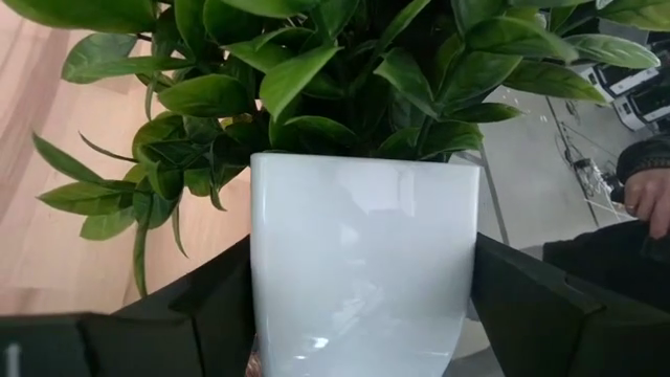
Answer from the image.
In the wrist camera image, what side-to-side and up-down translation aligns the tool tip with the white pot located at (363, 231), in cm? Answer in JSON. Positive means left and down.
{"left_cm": 0.4, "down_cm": -1.9}

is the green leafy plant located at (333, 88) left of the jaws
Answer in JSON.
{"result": true}

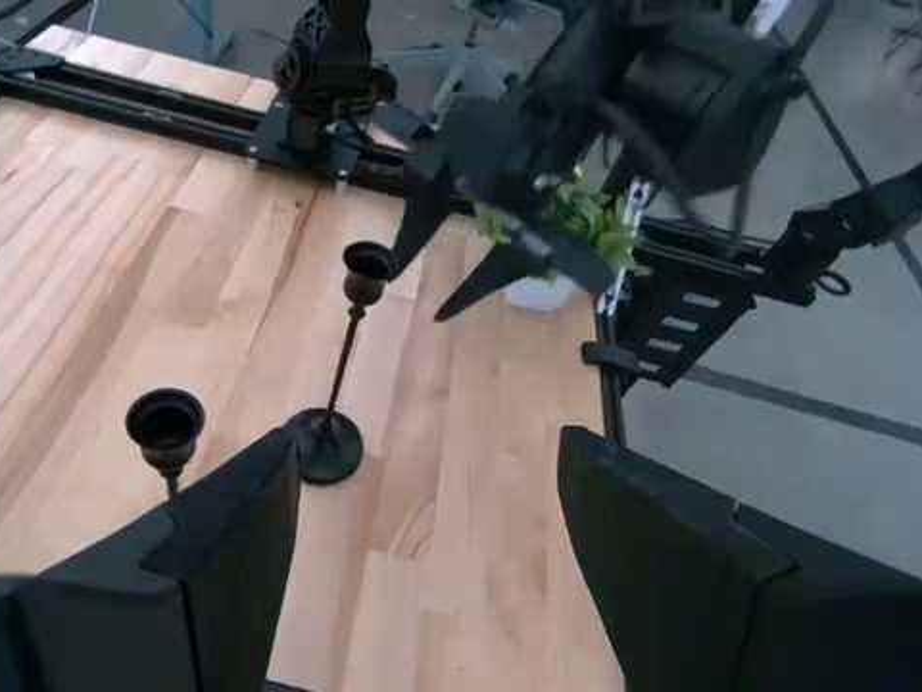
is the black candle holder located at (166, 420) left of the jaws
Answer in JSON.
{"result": true}

